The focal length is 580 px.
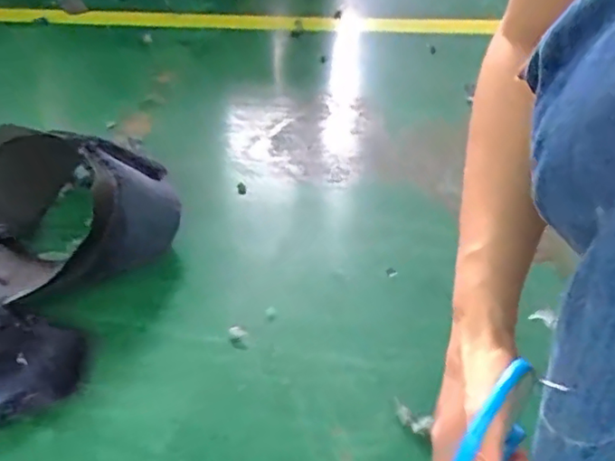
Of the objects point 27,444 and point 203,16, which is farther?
point 203,16

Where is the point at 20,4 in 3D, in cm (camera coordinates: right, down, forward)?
(-52.3, -41.1, 106.4)

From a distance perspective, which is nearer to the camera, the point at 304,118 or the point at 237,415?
the point at 237,415

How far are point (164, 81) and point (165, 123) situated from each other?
154mm

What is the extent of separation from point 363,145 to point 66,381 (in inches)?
17.49

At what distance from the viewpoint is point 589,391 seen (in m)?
0.257

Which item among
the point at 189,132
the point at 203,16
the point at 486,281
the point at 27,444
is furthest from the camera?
the point at 203,16

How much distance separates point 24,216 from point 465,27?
67.2 centimetres

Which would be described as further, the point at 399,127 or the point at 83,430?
the point at 399,127

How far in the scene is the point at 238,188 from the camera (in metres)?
0.692

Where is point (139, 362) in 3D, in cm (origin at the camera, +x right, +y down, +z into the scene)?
(-15.4, 12.1, 53.4)

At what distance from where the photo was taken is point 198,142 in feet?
2.486

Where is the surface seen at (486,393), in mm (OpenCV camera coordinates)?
(103, 94, 335)

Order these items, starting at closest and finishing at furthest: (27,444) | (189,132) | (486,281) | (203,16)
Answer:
1. (486,281)
2. (27,444)
3. (189,132)
4. (203,16)

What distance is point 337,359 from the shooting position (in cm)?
52.9

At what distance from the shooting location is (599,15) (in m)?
0.211

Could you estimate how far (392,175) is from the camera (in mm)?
713

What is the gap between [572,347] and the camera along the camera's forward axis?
247mm

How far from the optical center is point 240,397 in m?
0.510

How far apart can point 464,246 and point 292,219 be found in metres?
0.315

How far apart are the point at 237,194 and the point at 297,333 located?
0.207m

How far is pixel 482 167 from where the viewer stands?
0.391 m

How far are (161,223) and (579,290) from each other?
46.7cm
